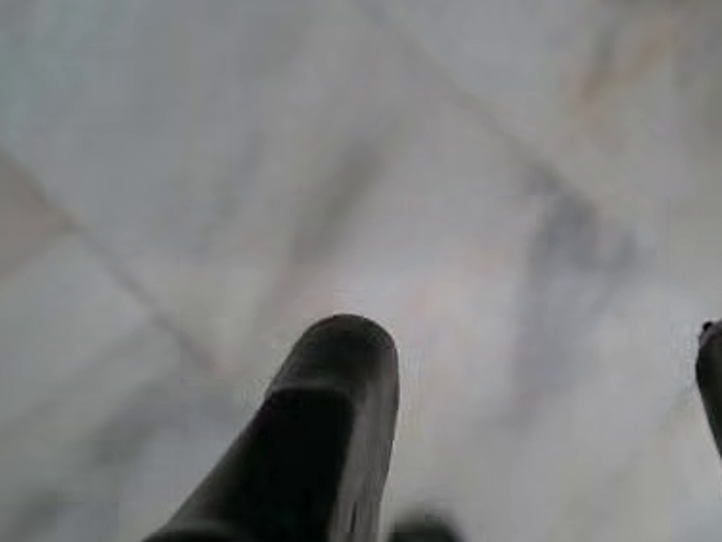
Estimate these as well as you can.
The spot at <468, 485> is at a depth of 61.4 cm.
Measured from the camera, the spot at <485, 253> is 64.1 cm away.
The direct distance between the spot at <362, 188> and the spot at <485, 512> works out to 28.6 cm.
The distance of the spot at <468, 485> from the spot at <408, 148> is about 28.5 cm.
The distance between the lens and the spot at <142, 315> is 69.0 cm.
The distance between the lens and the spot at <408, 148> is 66.9 cm.
